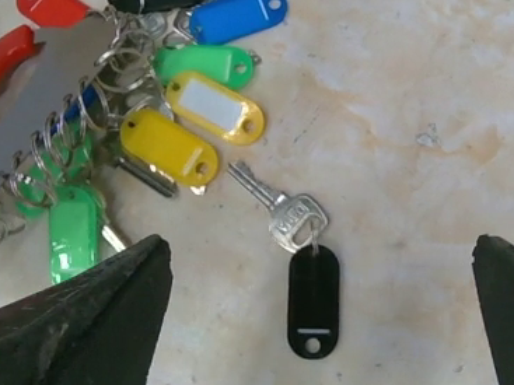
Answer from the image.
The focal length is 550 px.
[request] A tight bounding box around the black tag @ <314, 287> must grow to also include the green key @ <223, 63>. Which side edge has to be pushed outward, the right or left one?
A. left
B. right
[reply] A
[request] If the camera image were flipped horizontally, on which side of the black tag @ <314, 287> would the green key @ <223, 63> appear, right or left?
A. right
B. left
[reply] A
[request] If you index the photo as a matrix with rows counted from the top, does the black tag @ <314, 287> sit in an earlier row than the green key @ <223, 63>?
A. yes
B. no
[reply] B
